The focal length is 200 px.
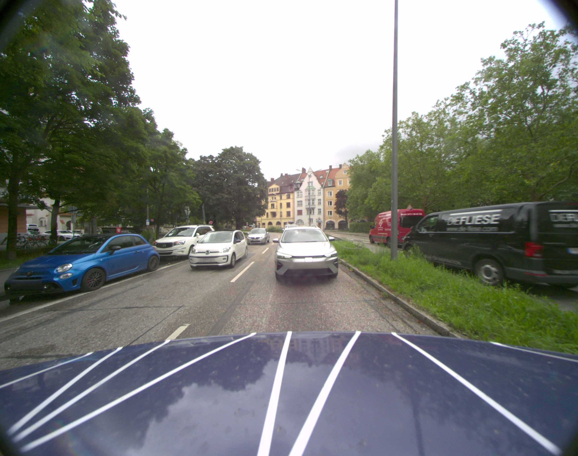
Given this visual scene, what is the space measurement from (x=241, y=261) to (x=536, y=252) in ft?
31.1

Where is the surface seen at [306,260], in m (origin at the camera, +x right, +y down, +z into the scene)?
(0.41, 0.77, 5.20)

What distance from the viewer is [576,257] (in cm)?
327

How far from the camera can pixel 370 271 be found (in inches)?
217

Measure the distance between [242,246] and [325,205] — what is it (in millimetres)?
67447

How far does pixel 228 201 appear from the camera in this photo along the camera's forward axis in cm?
3117

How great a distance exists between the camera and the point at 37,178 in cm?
1074

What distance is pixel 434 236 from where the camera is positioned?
6484 mm

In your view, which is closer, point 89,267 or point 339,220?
point 89,267

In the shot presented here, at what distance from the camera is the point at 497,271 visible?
176 inches

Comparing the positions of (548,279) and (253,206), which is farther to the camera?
(253,206)

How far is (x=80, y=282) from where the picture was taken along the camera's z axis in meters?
5.00

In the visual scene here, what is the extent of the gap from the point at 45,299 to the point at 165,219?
43583 millimetres

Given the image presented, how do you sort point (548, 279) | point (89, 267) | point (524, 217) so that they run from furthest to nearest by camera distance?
point (89, 267)
point (524, 217)
point (548, 279)

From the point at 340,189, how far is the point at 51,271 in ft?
238

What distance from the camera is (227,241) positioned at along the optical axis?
923 cm

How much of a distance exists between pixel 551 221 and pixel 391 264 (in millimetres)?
2990

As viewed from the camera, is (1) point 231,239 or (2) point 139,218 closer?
(1) point 231,239

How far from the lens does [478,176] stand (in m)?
16.8

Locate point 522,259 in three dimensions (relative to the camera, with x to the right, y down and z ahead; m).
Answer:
(4.59, 0.58, 4.01)

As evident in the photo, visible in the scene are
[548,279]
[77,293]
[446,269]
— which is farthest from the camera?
[446,269]

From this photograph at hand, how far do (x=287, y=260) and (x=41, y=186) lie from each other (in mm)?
13388

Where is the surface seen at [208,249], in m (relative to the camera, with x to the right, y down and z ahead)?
(-3.08, 0.74, 7.62)
